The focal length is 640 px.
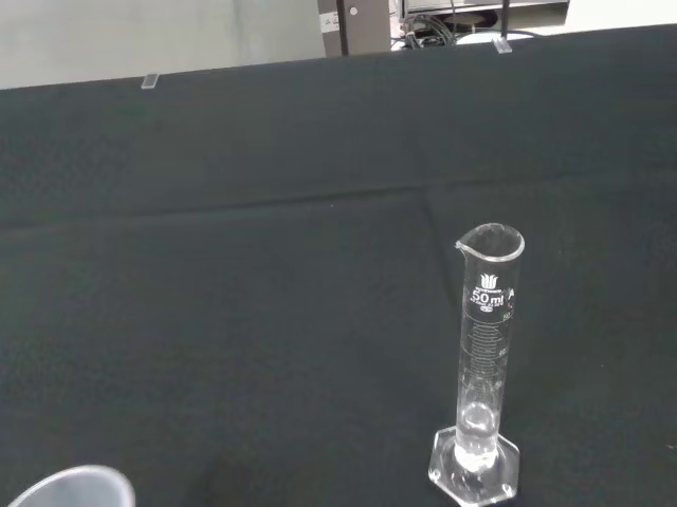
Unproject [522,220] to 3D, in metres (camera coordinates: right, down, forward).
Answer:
(0.174, -0.033, 0.626)

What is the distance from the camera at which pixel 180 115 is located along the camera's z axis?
83.4 centimetres

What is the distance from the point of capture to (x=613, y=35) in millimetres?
916

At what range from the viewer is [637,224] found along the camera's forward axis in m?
0.608

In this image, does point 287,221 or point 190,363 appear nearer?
point 190,363

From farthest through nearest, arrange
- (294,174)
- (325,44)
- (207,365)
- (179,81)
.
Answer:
(325,44), (179,81), (294,174), (207,365)

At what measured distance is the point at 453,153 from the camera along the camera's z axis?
721mm

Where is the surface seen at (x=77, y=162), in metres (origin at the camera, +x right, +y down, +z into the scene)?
(-0.310, -0.109, 0.766)

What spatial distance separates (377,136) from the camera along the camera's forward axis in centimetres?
76.1

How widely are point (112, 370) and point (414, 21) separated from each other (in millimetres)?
2186

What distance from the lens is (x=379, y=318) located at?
542 millimetres

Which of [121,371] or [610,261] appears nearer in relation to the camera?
[121,371]

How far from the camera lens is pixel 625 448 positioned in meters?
0.437

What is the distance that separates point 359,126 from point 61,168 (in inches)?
13.85

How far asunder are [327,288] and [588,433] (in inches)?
9.46

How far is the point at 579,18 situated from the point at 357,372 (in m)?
1.152

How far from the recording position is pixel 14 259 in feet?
2.100

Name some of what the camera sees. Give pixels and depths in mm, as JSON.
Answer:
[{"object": "cylinder", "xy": [485, 369], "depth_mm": 351}]
